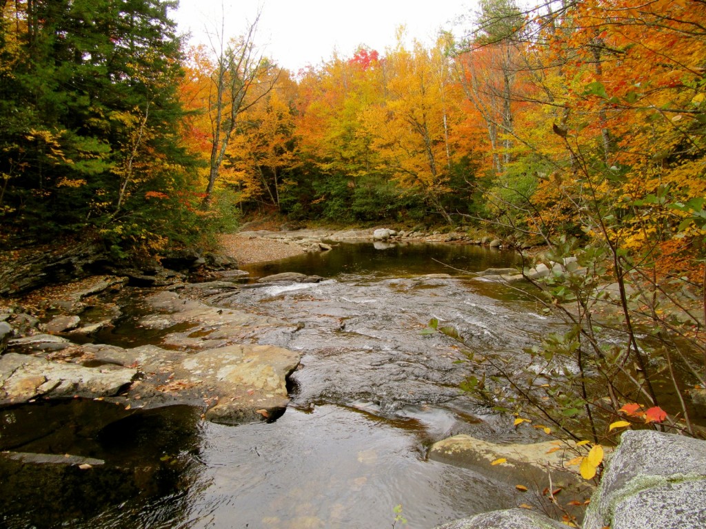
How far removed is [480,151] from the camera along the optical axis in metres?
23.2

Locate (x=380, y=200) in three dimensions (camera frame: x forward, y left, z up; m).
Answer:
(29.81, -2.27, 5.25)

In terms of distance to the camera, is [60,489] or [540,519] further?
[60,489]

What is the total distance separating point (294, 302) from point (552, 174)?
8.13 m

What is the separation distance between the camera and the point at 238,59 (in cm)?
1675

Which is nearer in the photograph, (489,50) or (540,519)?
(540,519)

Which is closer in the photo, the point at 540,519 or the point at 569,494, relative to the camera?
the point at 540,519

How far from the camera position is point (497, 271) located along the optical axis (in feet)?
38.4

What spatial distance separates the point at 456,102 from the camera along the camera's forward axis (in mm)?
23031

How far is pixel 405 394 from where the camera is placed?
471 centimetres

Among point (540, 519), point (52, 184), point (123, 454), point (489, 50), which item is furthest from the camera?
point (489, 50)

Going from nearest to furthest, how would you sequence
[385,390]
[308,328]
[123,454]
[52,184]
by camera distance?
1. [123,454]
2. [385,390]
3. [308,328]
4. [52,184]

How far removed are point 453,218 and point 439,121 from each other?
21.0 feet

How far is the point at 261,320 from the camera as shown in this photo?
7.64 m

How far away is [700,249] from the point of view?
4.00m

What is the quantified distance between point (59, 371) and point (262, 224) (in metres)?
31.3

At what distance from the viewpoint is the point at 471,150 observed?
77.9ft

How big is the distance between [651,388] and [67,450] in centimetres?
472

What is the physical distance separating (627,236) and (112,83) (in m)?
13.0

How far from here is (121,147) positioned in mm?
10984

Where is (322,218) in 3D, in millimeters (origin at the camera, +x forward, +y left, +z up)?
(33938, 2843, 4313)

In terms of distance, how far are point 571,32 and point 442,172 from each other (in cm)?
1909

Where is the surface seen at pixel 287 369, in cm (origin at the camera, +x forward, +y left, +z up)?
(514, 92, -148)
